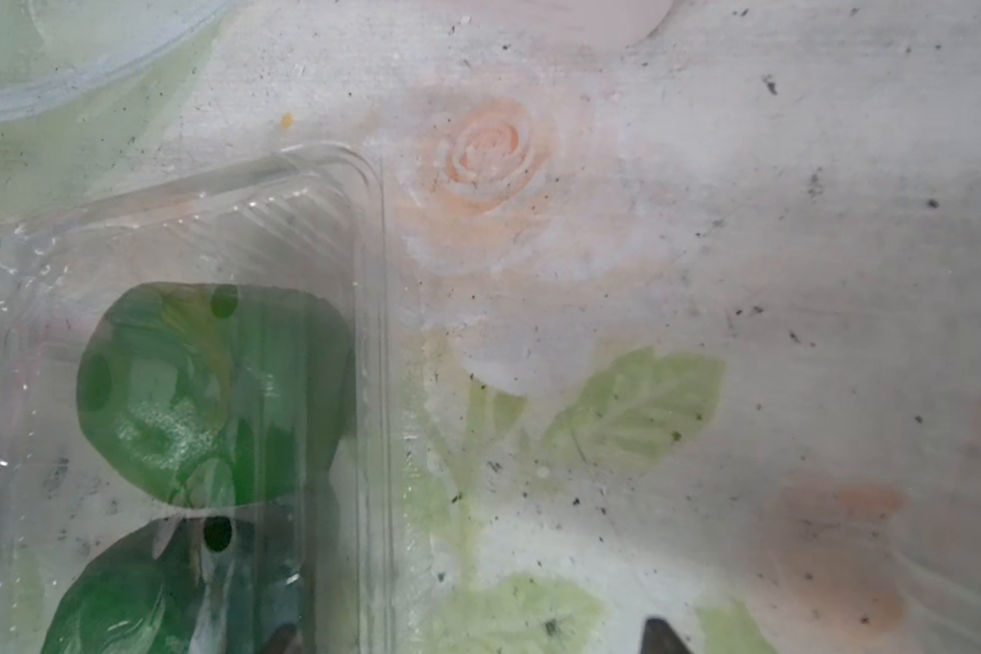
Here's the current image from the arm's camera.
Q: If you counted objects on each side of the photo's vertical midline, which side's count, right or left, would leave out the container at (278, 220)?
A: right
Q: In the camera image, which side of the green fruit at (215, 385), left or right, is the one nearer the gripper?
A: right
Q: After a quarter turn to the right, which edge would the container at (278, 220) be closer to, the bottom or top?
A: top
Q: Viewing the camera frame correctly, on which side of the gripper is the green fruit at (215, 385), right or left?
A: left
